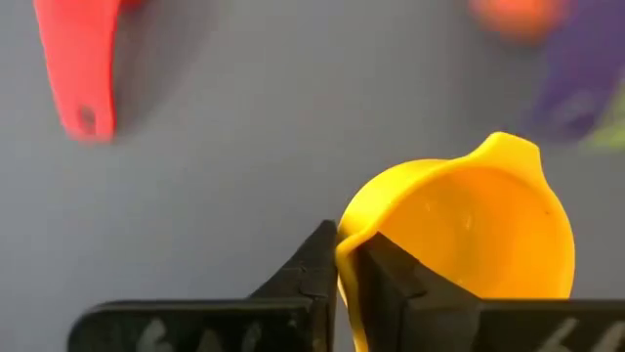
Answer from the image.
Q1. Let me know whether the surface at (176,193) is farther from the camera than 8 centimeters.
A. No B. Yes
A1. B.

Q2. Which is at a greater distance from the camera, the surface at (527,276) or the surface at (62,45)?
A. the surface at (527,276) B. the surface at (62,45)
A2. B.

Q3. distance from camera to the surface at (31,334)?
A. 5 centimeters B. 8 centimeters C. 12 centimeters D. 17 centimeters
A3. D.

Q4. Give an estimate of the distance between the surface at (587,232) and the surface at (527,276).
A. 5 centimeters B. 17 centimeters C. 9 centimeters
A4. C.

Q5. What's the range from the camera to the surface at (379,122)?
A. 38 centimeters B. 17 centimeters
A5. B.

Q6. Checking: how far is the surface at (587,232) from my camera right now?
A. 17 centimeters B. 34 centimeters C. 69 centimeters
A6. A.

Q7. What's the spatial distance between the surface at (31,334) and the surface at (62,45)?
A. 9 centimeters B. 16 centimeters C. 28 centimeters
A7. B.

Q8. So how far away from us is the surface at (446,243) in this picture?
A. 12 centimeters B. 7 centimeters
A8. A.

